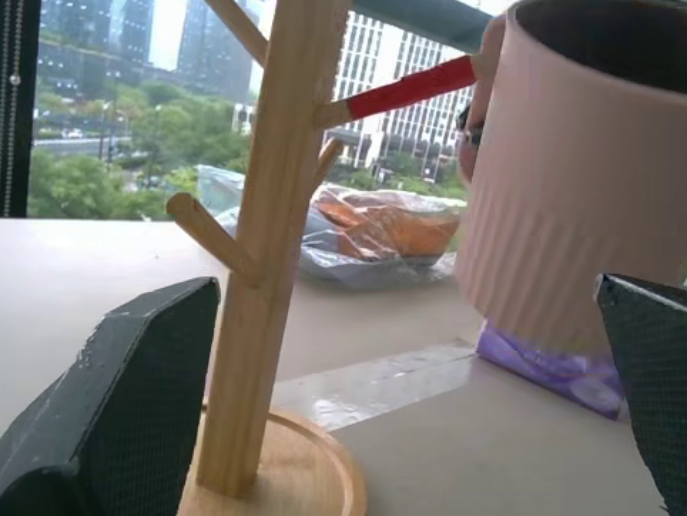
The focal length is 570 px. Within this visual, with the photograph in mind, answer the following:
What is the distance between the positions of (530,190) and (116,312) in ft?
0.414

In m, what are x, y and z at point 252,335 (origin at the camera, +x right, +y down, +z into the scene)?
(-0.037, 0.032, 0.234)

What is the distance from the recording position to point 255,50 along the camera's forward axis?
21.4cm

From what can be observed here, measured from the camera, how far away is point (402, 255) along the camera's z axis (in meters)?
0.631

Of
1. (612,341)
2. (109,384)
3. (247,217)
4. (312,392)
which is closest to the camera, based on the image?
(109,384)

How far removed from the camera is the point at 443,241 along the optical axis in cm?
68.6

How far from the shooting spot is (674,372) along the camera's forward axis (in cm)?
7.6

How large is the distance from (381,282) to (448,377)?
0.194 meters

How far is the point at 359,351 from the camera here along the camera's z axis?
1.479 ft

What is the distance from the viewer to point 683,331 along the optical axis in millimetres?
76

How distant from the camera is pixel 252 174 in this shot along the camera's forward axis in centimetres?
21.6

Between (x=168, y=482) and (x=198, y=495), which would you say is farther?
(x=198, y=495)

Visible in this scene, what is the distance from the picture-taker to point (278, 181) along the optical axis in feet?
0.702

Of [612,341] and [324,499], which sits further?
[324,499]

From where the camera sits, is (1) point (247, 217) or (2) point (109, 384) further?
(1) point (247, 217)

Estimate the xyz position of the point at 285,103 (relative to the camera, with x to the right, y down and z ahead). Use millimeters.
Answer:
(-21, -56, 206)

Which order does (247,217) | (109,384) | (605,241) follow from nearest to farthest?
(109,384) → (605,241) → (247,217)

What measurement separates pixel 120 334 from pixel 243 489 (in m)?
0.197

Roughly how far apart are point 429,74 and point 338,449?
0.191m

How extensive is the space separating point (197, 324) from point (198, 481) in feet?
0.591

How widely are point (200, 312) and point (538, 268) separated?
4.52 inches

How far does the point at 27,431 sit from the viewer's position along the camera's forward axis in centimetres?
6.1

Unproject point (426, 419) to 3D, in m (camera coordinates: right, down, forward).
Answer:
(0.055, 0.107, 0.368)
